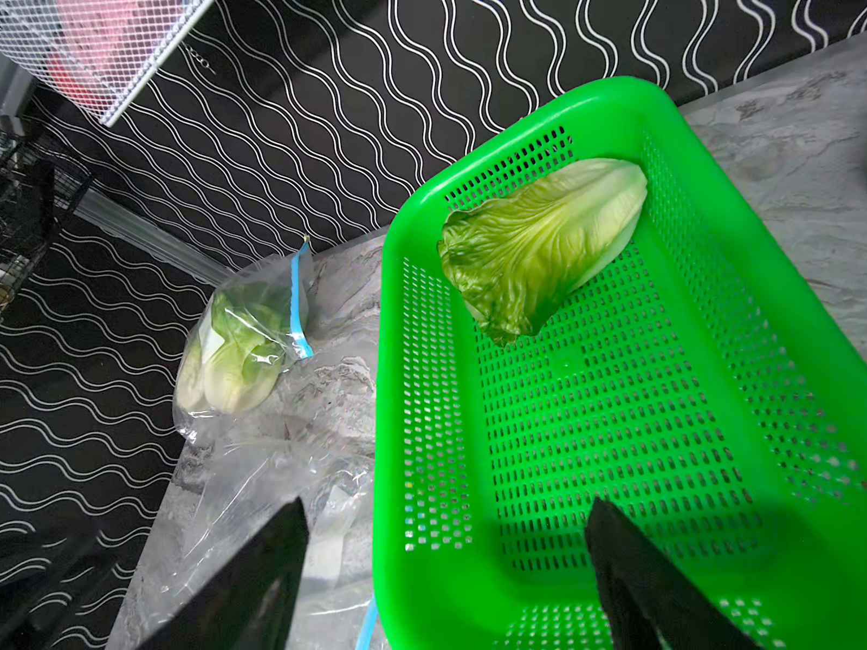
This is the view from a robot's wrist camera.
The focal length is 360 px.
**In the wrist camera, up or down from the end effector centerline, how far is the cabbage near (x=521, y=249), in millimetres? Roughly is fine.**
Up: 12 mm

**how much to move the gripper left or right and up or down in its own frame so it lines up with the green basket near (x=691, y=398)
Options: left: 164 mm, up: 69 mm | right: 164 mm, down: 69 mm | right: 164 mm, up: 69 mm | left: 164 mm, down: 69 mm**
right: 164 mm, down: 69 mm

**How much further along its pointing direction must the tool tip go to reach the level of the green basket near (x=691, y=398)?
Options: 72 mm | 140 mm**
140 mm

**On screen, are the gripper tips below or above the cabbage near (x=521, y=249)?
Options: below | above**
below

